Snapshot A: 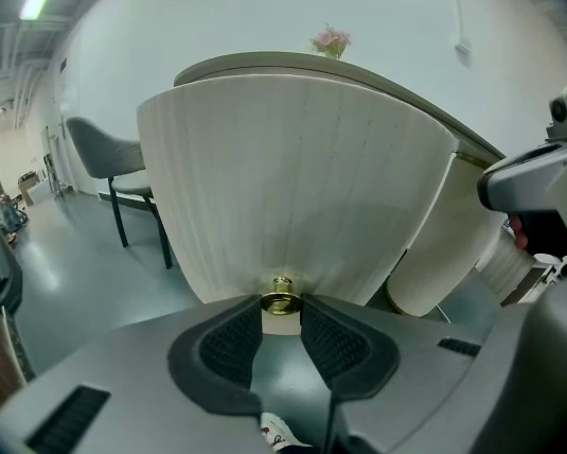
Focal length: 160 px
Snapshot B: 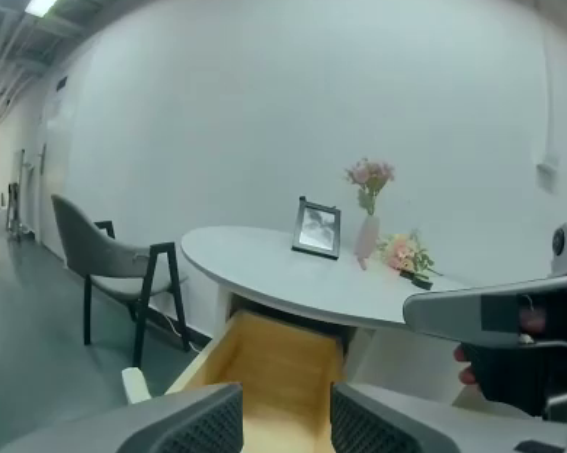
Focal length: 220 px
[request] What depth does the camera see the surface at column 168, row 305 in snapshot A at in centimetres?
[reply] 64.6
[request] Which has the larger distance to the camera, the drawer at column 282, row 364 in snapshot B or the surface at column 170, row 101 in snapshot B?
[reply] surface at column 170, row 101 in snapshot B
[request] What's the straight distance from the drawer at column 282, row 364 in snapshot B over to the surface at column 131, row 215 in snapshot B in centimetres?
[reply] 132.5
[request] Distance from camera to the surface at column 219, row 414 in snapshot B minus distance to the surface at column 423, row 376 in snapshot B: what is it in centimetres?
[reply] -63.0
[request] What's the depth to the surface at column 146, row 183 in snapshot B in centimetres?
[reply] 119.2
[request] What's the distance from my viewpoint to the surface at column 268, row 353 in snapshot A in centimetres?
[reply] 57.1
